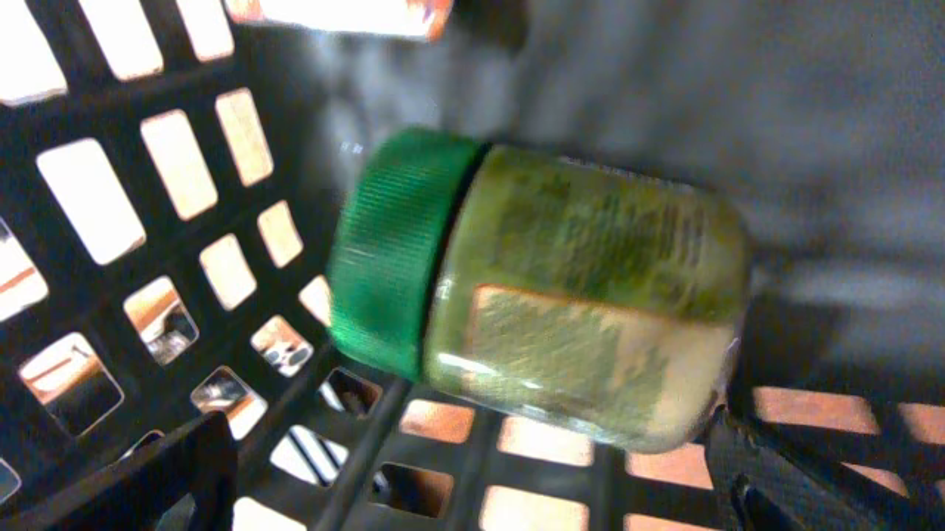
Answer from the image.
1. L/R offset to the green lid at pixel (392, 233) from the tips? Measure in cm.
left: 1.6 cm
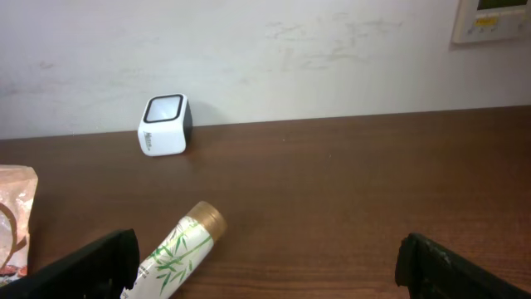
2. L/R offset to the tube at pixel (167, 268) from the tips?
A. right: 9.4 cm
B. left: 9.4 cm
B.
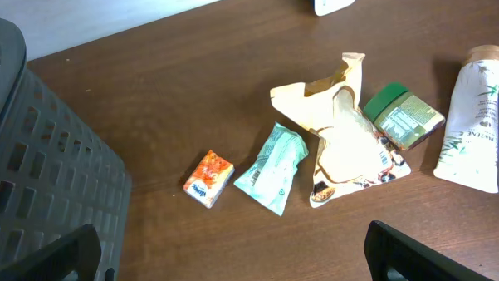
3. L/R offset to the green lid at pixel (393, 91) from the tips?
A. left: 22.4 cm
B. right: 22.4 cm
B.
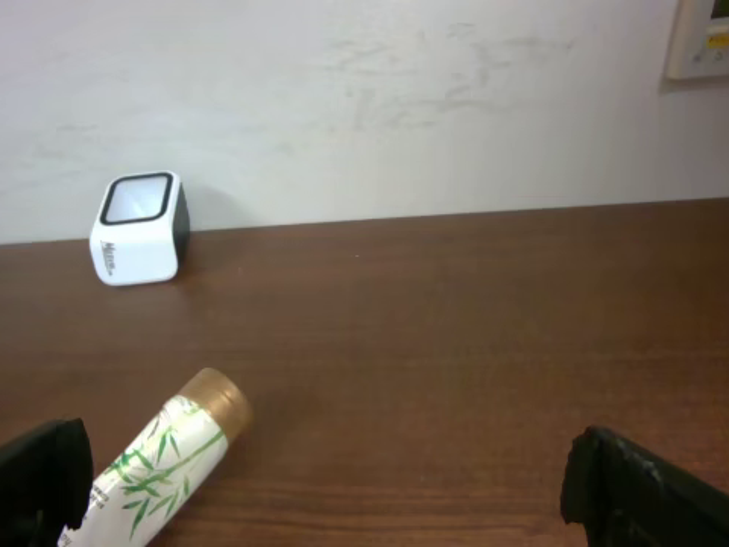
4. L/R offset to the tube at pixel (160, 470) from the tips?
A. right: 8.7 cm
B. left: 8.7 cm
B.
